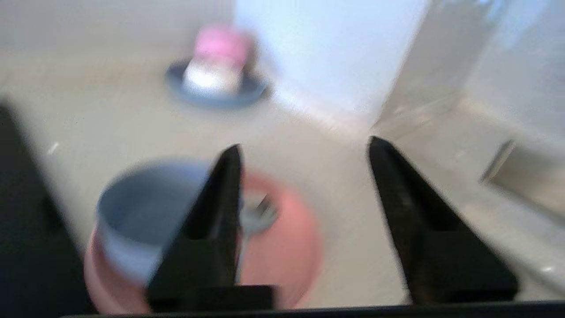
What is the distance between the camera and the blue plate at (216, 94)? 526 mm.
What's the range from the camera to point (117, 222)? 228 mm.
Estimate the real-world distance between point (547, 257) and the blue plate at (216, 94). 585 mm.
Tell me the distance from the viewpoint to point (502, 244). 452 mm.
